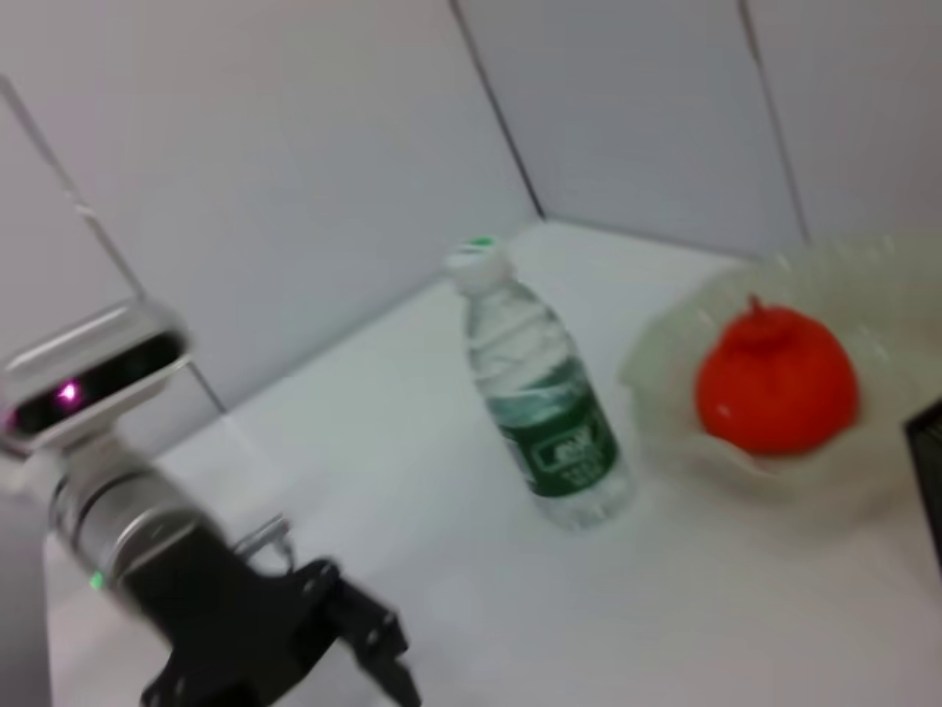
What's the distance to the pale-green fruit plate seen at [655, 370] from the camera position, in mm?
Maybe 548 millimeters.
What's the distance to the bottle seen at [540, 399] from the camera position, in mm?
Maybe 482 millimeters.
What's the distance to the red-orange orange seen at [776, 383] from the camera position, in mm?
Maybe 483 millimeters.
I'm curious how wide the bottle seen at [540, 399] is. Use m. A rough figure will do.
It's about 0.06 meters across.
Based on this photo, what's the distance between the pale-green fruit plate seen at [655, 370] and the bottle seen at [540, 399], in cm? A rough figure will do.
Close to 10 centimeters.
